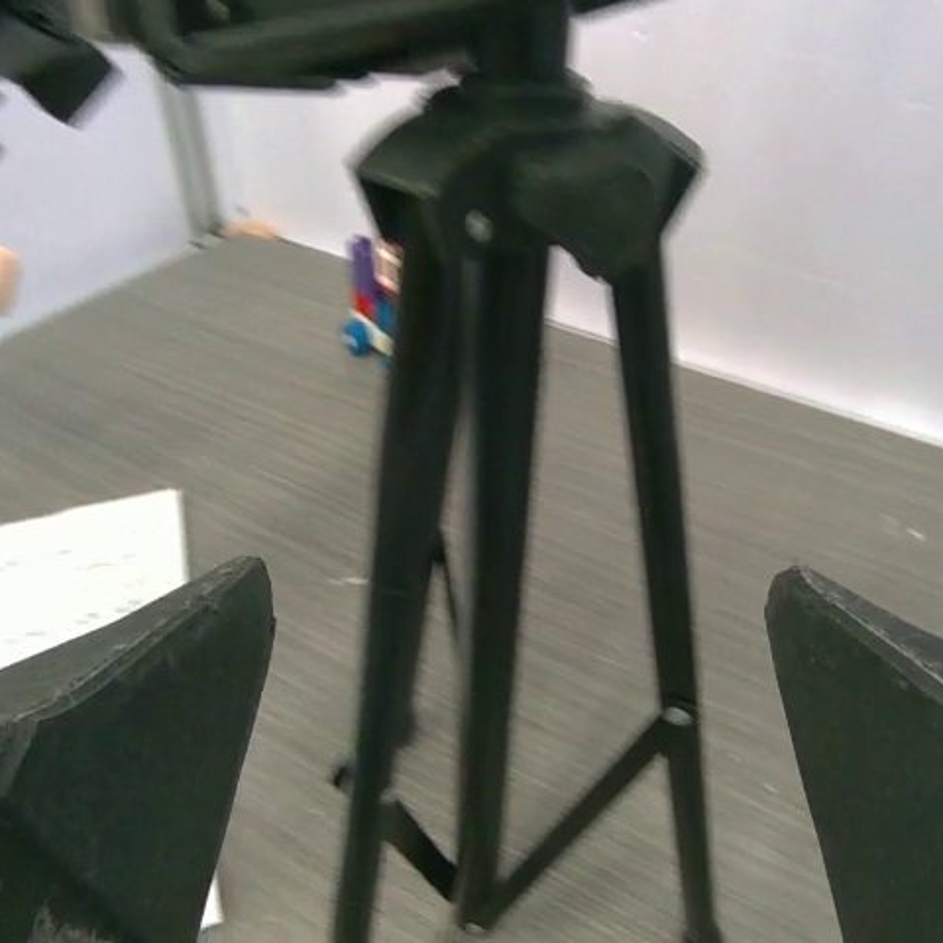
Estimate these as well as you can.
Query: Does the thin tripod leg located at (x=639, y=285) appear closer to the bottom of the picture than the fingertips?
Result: no
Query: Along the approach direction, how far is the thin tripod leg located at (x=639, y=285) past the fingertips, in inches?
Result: about 2.3 inches
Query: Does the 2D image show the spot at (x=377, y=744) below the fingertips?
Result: yes
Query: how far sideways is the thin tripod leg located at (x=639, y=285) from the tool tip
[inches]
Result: right by 1.0 inches
